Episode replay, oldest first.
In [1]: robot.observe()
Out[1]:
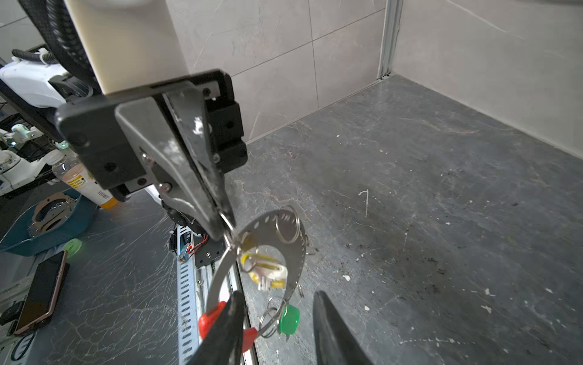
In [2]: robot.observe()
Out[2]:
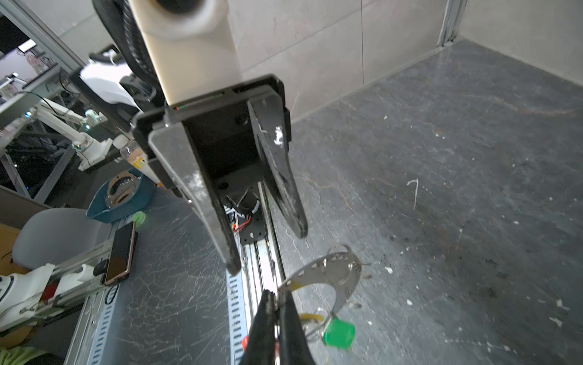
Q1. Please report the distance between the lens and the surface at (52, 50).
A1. I'd say 47.0 cm.

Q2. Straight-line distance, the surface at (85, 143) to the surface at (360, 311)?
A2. approx 136.2 cm

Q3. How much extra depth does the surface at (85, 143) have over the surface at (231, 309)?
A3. My estimate is 60.1 cm.

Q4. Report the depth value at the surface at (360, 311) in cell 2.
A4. 35.2 cm from the camera.

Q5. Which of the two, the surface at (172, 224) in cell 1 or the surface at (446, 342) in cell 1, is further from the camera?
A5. The surface at (172, 224) in cell 1 sits farther back.

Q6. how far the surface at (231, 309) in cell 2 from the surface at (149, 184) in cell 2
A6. Straight line: 51.8 cm.

